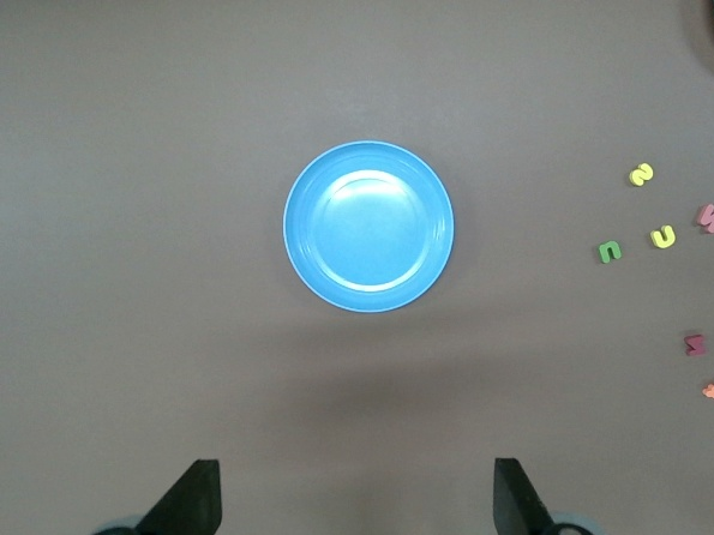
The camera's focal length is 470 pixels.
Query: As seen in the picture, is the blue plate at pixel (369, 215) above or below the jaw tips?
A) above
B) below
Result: A
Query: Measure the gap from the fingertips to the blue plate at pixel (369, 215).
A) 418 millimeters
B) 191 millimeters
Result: A
